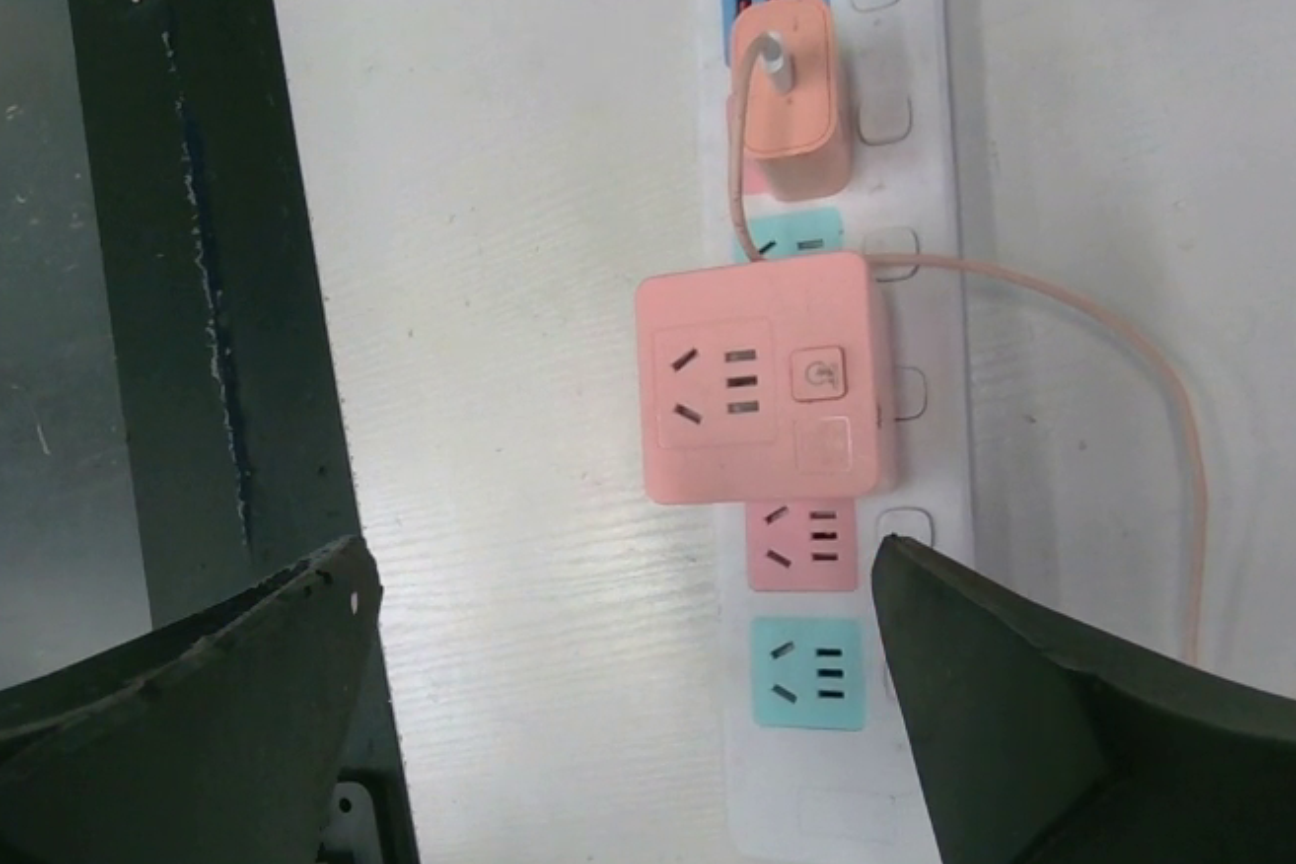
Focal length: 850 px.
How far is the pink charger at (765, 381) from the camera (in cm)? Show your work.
Physical size ≈ 5.7 cm
Opposite edges: (759, 263), (772, 499)
Size in pixels = √((772 − 759)² + (499 − 263)²) = 236 px
Depth = focal length × physical size ÷ size in pixels = 850 × 5.7 ÷ 236 = 20.5 cm
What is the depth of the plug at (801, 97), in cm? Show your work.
Physical size ≈ 2.5 cm
Opposite edges: (749, 104), (846, 92)
Size in pixels = √((846 − 749)² + (104 − 92)²) = 98 px
Depth = focal length × physical size ÷ size in pixels = 850 × 2.5 ÷ 98 = 21.7 cm
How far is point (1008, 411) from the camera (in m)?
0.265
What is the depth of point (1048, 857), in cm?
8.9
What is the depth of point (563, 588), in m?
0.320
